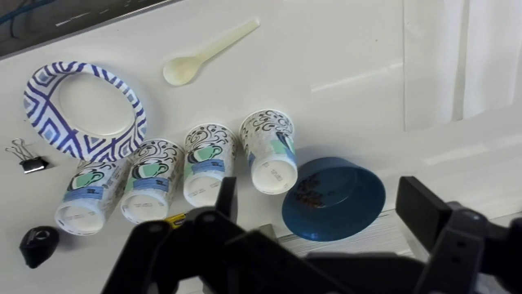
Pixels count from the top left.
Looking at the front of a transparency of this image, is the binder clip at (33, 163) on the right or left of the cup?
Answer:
Left.
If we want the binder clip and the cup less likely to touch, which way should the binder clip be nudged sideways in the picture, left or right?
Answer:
Left.
